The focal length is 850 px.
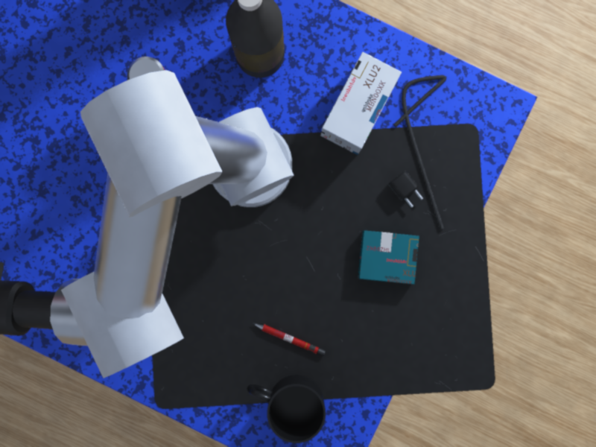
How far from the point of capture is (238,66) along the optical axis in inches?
52.00

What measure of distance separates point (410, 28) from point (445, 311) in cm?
102.9

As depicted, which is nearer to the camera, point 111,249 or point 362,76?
point 111,249

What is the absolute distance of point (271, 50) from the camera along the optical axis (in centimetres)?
117.1

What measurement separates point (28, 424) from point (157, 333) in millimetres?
1349

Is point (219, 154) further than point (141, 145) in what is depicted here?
Yes

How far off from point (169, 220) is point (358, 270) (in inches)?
20.72

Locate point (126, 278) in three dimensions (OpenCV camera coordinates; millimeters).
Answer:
(-173, 55, 857)

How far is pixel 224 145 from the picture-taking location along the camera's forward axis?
928mm

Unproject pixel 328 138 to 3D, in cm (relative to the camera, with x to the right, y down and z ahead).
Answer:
(4.6, -13.0, 130.8)

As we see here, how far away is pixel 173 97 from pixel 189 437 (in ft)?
4.805

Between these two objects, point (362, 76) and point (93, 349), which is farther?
point (362, 76)

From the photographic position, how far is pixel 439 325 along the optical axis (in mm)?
1306

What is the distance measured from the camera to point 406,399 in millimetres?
2092

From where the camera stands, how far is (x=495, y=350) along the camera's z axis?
2.097m

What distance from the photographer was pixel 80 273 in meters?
1.309

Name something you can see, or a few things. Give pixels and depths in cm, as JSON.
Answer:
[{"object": "box", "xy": [388, 257], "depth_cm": 128.2}]

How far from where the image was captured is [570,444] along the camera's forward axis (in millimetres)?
2089
